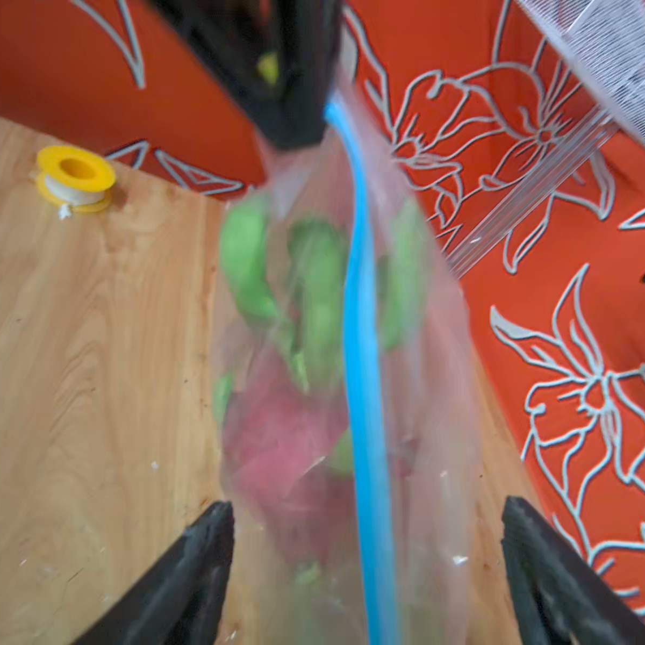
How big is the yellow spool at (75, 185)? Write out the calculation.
True span ≈ 6.1 cm
Edges: (74, 212), (77, 148)
Span in pixels = sqrt((77 - 74)^2 + (212 - 148)^2) = 64 px
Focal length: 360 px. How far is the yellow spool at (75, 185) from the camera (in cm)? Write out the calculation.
Distance = focal length * true span / span in pixels = 360 * 6.1 / 64 = 34.3 cm
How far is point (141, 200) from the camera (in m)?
0.398
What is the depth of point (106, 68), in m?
0.384
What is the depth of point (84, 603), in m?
0.211
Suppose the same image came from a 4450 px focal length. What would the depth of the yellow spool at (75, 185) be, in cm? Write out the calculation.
Distance = focal length * true span / span in pixels = 4450 * 6.1 / 64 = 424.1 cm
